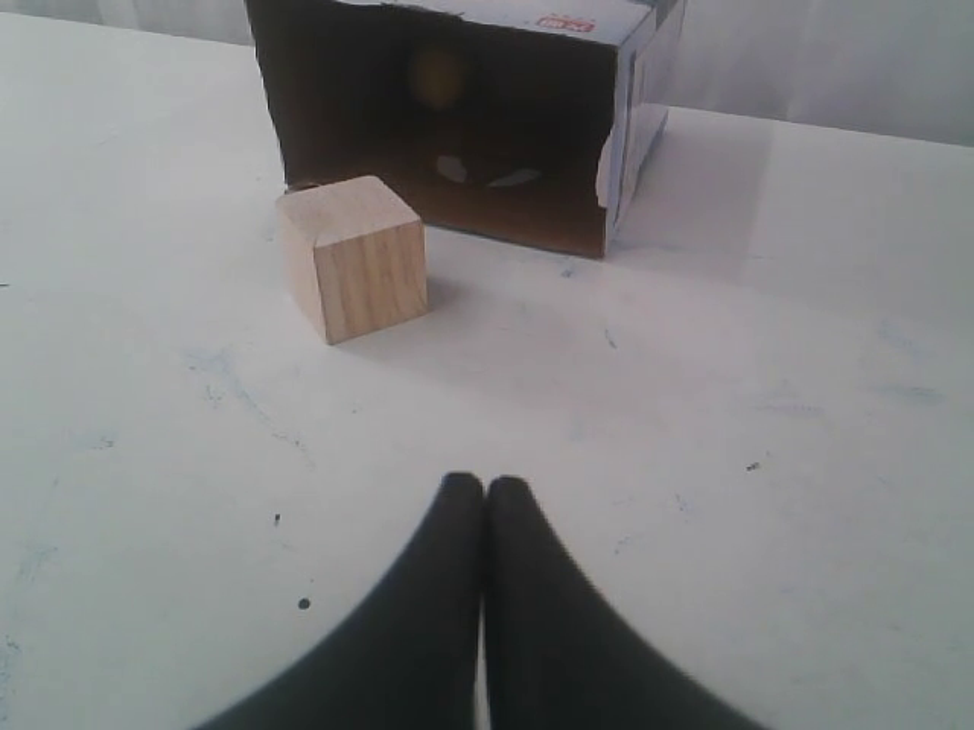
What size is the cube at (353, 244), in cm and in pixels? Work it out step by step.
Actual span ~ 8.4 cm
Edge pixels: (340, 183), (372, 331)
Span in pixels = sqrt((372 - 340)**2 + (331 - 183)**2) = 151 px
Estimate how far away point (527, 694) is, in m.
0.06
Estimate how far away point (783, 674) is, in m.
0.26
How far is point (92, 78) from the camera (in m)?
0.72
